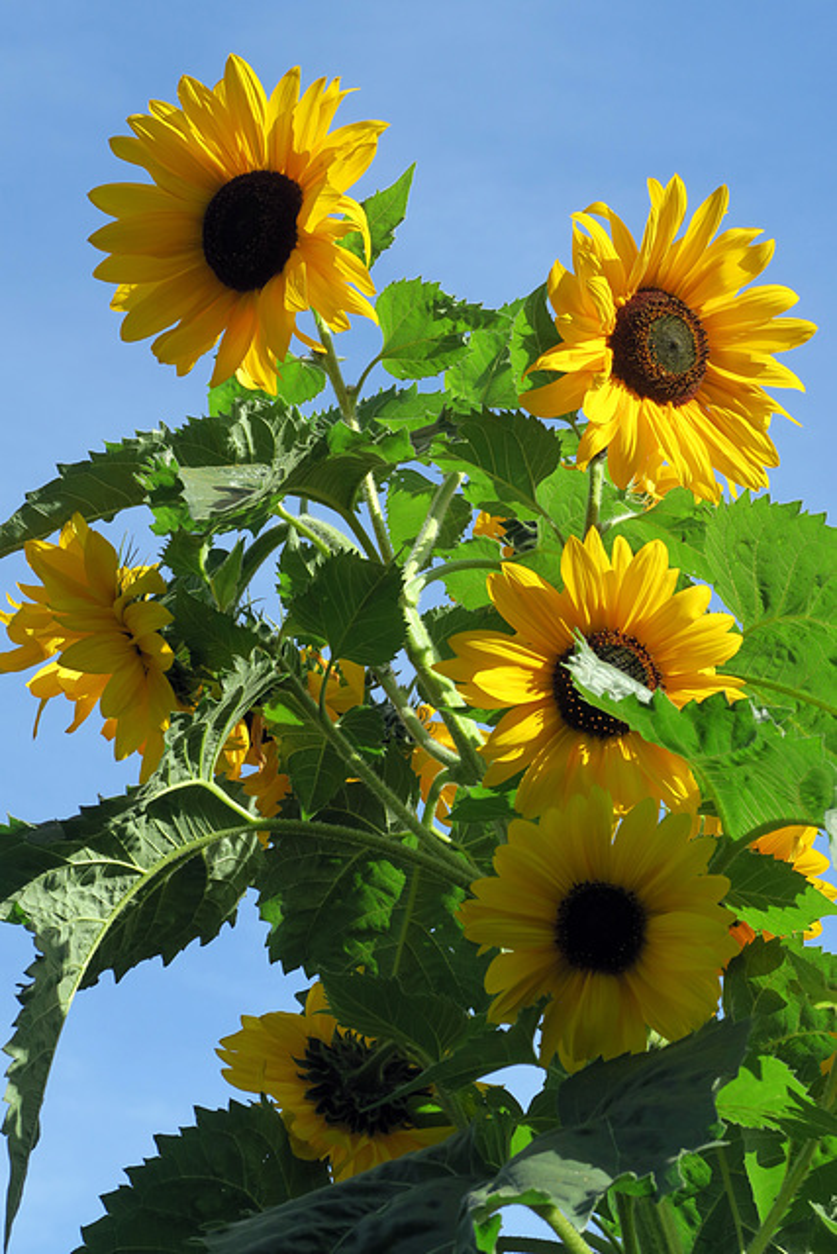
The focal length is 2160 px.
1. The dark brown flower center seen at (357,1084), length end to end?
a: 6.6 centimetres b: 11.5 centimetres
a: 6.6 centimetres
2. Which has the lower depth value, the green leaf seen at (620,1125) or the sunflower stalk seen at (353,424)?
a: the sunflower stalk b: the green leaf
b: the green leaf
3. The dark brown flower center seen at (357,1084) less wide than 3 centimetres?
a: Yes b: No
b: No
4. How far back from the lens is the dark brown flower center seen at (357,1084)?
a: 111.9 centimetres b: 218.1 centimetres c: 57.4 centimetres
a: 111.9 centimetres
